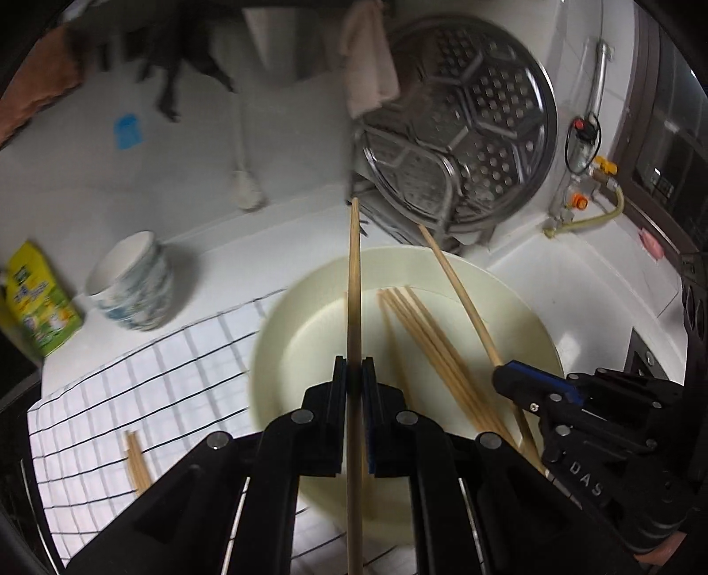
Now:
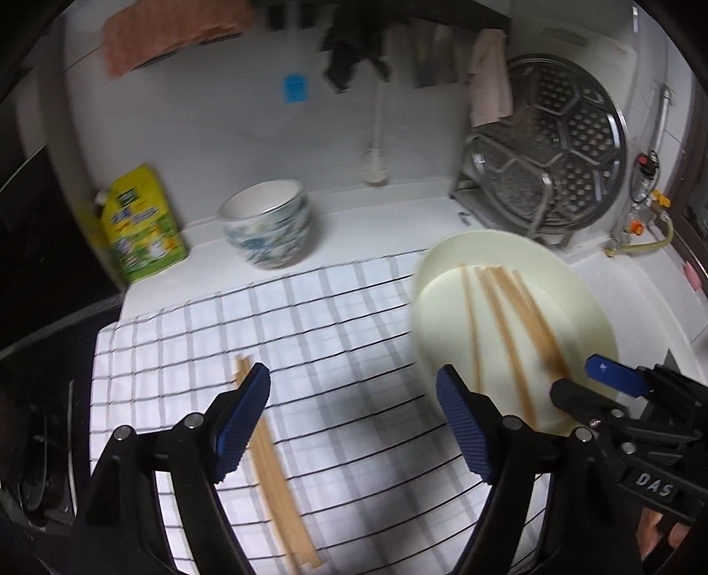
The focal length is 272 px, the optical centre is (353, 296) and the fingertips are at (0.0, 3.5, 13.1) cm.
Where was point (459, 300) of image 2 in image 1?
[341, 339]
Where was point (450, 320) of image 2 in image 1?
[326, 367]
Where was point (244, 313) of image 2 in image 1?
[125, 386]
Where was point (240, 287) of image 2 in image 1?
[118, 358]
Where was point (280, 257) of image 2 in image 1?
[146, 321]
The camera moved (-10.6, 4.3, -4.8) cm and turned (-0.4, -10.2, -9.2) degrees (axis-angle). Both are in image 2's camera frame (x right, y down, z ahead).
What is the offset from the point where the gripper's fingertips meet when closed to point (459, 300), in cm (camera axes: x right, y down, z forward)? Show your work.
Same point in image 1: (341, 339)
Lens distortion: too large to triangulate
Estimated depth ≈ 32.1 cm
Right of the camera ≈ 13.2 cm
Down from the camera ≈ 0.5 cm
From the fingertips = (right, down, depth) - fingertips = (13.2, 0.5, 32.1) - (0.0, 3.5, 13.1) = (13.2, -3.0, 19.0) cm
Would closing now pinch that exact spot? no
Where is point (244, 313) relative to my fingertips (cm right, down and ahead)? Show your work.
Same point in image 1: (125, 386)
Lens distortion: too large to triangulate
Estimated depth ≈ 31.8 cm
Right of the camera ≈ -13.5 cm
Down from the camera ≈ 2.1 cm
From the fingertips = (right, down, depth) - fingertips = (-13.5, 2.1, 31.8) - (0.0, 3.5, 13.1) = (-13.5, -1.4, 18.7) cm
Would closing now pinch that exact spot? no
